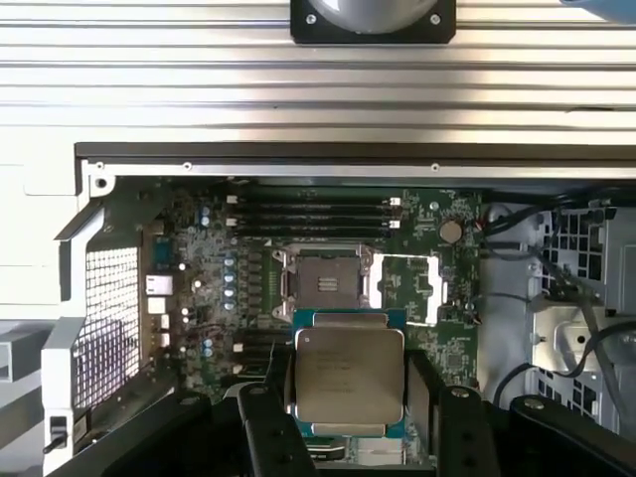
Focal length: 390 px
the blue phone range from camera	Blue phone not visible
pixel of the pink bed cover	No pink bed cover in this image
